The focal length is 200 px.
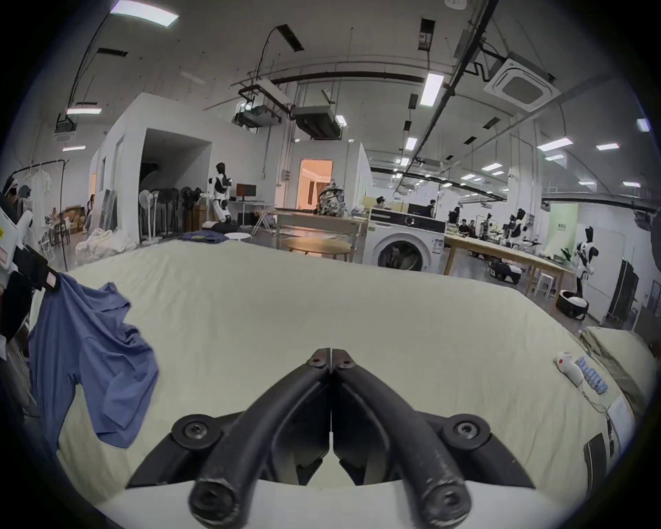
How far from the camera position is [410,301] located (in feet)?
1.933

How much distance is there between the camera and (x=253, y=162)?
548.4cm

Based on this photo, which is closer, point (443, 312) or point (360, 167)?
point (443, 312)

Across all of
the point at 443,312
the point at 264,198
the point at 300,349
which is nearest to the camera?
the point at 300,349

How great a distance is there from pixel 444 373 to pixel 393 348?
0.119 metres

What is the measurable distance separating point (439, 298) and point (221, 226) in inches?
149.09

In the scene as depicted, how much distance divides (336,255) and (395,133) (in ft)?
27.845

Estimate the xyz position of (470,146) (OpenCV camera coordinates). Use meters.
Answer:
(6.471, -5.458, 6.407)

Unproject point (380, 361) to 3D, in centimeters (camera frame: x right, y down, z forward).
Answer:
(9.3, 18.2, 33.2)

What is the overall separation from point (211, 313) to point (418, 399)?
18.04 inches

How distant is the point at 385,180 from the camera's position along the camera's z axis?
7826 millimetres

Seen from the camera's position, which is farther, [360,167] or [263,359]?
[360,167]

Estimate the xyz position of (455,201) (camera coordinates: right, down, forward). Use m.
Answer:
(5.277, -2.645, 6.939)

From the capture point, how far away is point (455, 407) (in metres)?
0.216

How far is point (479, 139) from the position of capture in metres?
6.028

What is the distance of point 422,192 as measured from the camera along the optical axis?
7331 mm

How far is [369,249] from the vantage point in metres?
1.455

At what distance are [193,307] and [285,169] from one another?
6.610 meters

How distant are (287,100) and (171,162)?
395.8 cm

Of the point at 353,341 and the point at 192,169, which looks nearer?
the point at 353,341

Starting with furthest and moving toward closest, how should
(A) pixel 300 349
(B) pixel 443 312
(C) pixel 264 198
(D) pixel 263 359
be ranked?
(C) pixel 264 198 → (B) pixel 443 312 → (A) pixel 300 349 → (D) pixel 263 359

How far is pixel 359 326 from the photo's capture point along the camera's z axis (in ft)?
1.442

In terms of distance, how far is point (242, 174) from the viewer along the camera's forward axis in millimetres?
5202
